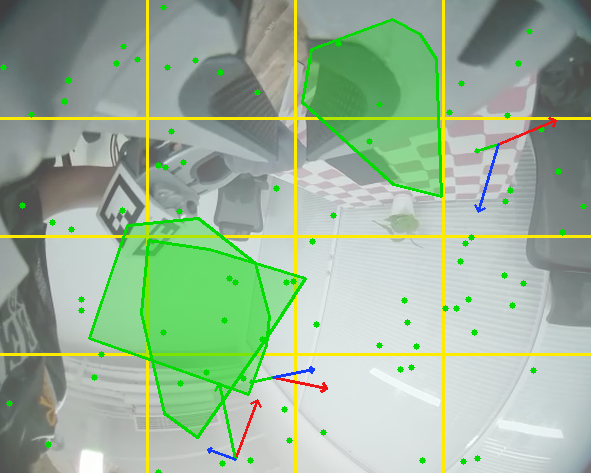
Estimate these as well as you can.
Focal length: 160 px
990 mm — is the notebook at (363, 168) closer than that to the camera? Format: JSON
{"answer": true}
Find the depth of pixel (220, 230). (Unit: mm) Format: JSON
{"answer_mm": 1511}
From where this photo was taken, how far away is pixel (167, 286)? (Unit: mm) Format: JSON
{"answer_mm": 1469}
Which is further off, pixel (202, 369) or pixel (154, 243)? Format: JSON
{"answer": "pixel (202, 369)"}
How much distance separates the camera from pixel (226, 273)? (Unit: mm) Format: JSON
{"answer_mm": 1762}
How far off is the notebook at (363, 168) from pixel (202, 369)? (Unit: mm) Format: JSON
{"answer_mm": 2498}
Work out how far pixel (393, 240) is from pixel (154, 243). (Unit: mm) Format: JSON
{"answer_mm": 806}
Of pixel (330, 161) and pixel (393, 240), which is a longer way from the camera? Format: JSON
{"answer": "pixel (393, 240)"}
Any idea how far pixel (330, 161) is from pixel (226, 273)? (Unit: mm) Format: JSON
{"answer_mm": 1713}
